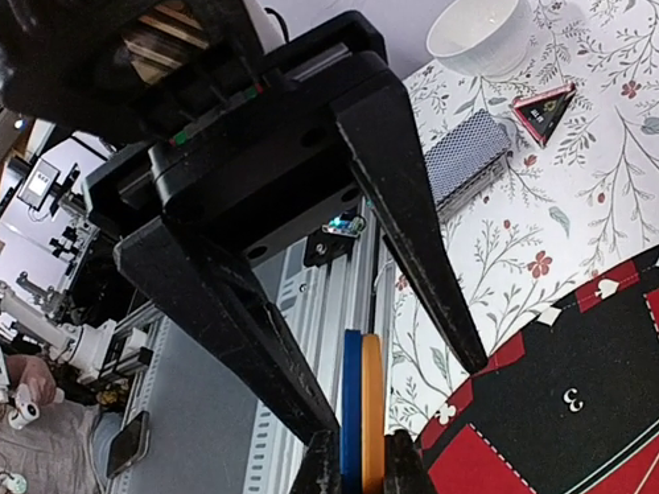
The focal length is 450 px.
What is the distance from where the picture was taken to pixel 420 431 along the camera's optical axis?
0.968ft

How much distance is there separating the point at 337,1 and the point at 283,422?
22.93 inches

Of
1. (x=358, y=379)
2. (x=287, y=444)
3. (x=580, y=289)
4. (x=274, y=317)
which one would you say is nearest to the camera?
(x=358, y=379)

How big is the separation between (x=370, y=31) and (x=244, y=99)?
4.1cm

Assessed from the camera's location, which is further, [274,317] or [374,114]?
[274,317]

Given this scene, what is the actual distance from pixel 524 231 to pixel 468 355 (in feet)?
0.748

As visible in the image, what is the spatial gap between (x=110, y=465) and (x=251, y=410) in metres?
0.421

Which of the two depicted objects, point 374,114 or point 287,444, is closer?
point 374,114

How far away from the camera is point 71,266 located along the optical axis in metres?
3.244

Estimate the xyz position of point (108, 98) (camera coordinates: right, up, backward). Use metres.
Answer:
(-0.035, 0.023, -0.062)

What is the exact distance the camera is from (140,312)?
877mm

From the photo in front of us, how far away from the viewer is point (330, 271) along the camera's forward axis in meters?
0.471

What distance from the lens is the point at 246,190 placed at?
12.2 centimetres

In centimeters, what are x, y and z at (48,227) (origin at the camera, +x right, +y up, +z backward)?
(-236.4, 12.5, -328.6)

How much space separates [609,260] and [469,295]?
108 mm

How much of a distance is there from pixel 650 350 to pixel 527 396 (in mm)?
79

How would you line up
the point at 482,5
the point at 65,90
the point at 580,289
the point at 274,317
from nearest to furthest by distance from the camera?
the point at 65,90, the point at 274,317, the point at 580,289, the point at 482,5

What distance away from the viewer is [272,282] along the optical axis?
54.8 centimetres

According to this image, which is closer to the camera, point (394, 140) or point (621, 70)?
point (394, 140)

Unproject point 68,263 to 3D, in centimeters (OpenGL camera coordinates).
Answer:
(-219.0, -16.5, -335.0)

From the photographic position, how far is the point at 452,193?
14.10 inches

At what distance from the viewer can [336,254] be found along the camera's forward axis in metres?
0.472

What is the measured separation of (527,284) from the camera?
0.943 ft
